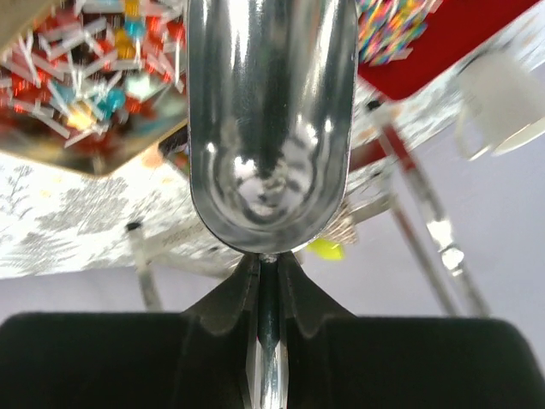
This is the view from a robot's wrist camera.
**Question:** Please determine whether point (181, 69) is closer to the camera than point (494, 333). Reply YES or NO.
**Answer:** NO

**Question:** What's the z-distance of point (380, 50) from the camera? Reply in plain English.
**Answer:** Looks like 32.2 cm.

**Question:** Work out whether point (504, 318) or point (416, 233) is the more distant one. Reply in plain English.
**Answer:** I think point (416, 233).

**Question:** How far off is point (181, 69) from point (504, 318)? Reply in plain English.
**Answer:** Just about 61.9 cm.

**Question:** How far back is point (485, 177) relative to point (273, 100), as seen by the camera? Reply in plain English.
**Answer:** That's about 47.1 cm.

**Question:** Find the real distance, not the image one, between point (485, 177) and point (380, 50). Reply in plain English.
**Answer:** Straight line: 38.9 cm.

